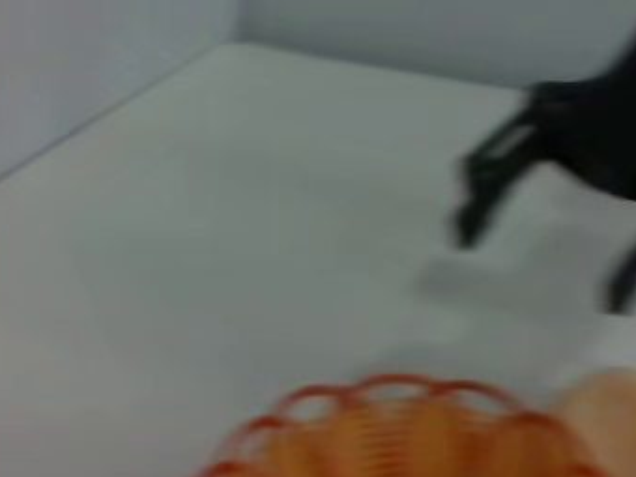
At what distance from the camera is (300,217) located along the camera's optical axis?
63.4 centimetres

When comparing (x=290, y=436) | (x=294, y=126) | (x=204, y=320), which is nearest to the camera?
(x=290, y=436)

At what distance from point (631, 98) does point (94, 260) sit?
26.8cm

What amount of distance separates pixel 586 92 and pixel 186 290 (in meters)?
0.209

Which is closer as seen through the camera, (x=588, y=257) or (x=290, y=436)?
(x=290, y=436)

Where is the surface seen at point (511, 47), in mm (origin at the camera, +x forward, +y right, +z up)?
(863, 146, 144)

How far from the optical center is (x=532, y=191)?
699mm

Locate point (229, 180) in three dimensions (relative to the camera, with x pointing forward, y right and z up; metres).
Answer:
(0.670, -0.052, 0.034)

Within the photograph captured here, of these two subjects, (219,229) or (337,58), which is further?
(337,58)

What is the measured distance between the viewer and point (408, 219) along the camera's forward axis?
645 millimetres

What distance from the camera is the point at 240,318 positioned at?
53.0 cm

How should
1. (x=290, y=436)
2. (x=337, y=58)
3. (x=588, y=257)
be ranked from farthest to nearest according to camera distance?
(x=337, y=58) > (x=588, y=257) > (x=290, y=436)

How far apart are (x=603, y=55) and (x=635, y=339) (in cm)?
35.6

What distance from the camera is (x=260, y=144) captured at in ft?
2.382

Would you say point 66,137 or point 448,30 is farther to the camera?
point 448,30

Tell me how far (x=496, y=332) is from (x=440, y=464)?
5.80 inches

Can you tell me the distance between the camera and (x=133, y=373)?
1.581 feet

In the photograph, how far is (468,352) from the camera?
0.522 m

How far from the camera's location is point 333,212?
0.646 m

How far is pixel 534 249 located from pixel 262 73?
307 millimetres

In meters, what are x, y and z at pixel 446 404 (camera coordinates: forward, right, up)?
(0.406, 0.045, -0.059)

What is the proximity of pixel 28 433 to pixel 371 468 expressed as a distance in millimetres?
135

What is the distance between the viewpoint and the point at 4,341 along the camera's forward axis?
49.5 centimetres
